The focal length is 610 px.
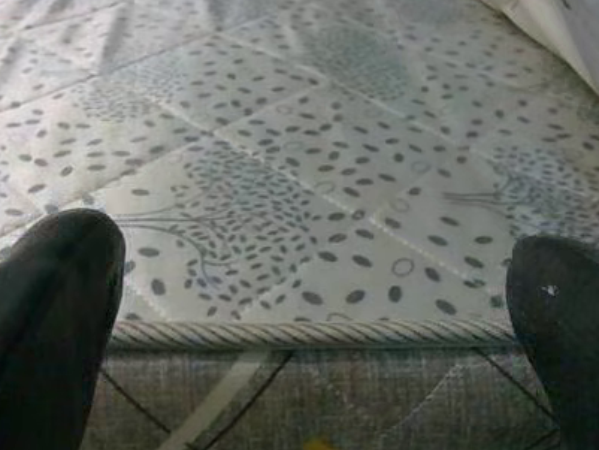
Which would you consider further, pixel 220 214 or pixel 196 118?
pixel 196 118

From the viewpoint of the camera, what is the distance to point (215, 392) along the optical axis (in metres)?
0.220

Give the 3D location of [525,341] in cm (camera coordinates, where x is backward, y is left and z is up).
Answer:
(-10.0, -3.7, -1.9)

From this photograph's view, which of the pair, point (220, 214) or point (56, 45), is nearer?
point (220, 214)

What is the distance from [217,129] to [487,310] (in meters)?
0.168

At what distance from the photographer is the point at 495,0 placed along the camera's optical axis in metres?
0.468

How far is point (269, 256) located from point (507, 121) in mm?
184

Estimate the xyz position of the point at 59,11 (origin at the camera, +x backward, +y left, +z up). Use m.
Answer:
(-0.445, 0.180, 0.159)

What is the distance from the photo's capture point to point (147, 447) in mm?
223

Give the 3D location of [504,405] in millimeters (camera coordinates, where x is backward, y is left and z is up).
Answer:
(-230, -76, -67)

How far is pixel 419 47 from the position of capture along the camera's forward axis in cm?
43.2

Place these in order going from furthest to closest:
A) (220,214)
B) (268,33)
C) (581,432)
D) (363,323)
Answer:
(268,33), (220,214), (363,323), (581,432)

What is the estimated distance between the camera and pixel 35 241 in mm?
82

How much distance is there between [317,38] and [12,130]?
21.6cm

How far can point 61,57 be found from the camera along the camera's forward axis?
385 millimetres

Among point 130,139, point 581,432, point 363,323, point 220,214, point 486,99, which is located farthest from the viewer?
point 486,99

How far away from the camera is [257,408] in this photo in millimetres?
222

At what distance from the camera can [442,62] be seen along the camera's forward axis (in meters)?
0.415

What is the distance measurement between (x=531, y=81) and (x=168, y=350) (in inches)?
11.85

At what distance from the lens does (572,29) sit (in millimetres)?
341

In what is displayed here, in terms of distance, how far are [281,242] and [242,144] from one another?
7.8 cm

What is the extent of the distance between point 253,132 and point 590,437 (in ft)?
0.868
